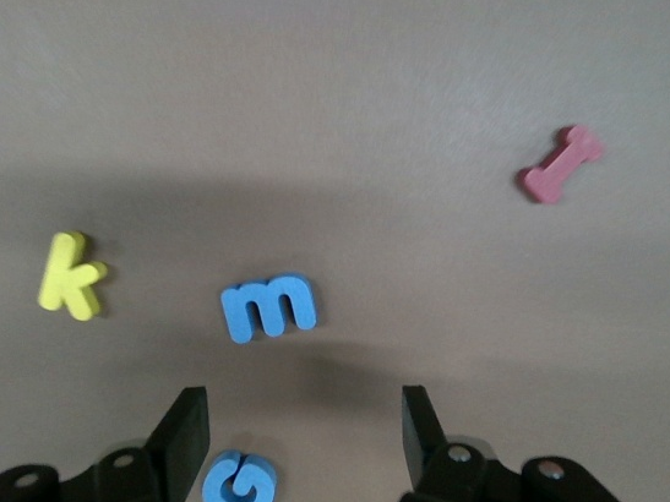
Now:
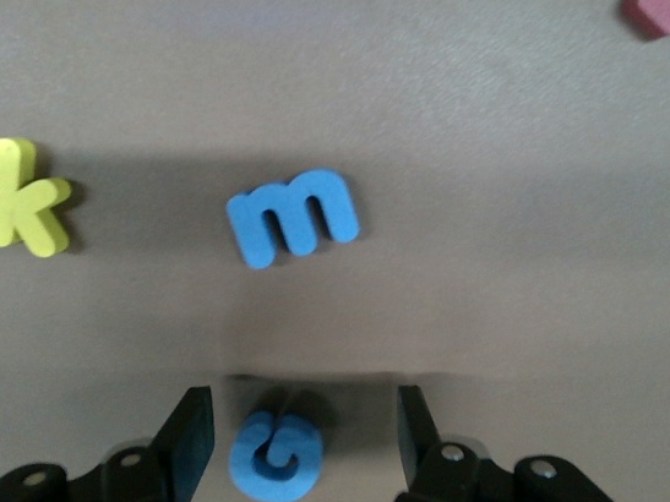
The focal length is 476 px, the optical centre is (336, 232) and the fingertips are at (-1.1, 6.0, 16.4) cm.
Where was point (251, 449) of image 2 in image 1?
[221, 479]
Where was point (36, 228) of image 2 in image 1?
[78, 298]
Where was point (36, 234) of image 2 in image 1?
[77, 303]
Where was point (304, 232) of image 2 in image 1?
[276, 319]
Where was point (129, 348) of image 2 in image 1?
[134, 392]
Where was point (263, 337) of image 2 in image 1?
[238, 393]
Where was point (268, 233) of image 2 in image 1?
[250, 318]
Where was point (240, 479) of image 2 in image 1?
out of view
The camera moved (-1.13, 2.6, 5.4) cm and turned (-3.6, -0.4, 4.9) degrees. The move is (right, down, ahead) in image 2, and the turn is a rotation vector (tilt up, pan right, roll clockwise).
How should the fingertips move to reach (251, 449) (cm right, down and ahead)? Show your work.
Match in image 1: (221, 479)
Lens distortion: small
With the camera's turn undone = (221, 479) rotated by (3.6, 0.4, -4.9) degrees = (247, 450)
Parallax in x = 247 - 251 = -4 px, too small to triangulate
Estimated depth ~ 16.0 cm
Right of the camera = (x - centre x) * depth / focal length = (251 - 336) * 16.0 / 476 = -2.9 cm
Down from the camera = (y - centre y) * depth / focal length = (449 - 232) * 16.0 / 476 = 7.3 cm
From the fingertips = (right, down, depth) - fingertips = (-2.9, 7.3, 16.0) - (-1.1, 6.0, 16.4) = (-1.8, 1.3, -0.4) cm
Between the fingers? maybe
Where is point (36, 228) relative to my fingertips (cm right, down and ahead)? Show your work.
Match in image 1: (78, 298)
Lens distortion: small
With the camera's turn undone = (78, 298) rotated by (3.6, 0.4, -4.9) degrees = (90, 289)
Parallax in y = 289 - 228 = 61 px
Pixels from centre = 289 - 232 = 57 px
Depth = (focal length * move down - pixels from centre * move ahead) / parallax = (476 * 2.6 - 57 * 5.4) / 61 = (1237.6 - 307.8) / 61 = 929.8 / 61 = 15.2 cm
Right of the camera ~ -9.7 cm
Down from the camera ~ -0.1 cm
From the fingertips = (right, down, depth) - fingertips = (-9.7, -0.1, 15.2) - (-1.1, 6.0, 16.4) = (-8.6, -6.1, -1.2) cm
Between the fingers? no
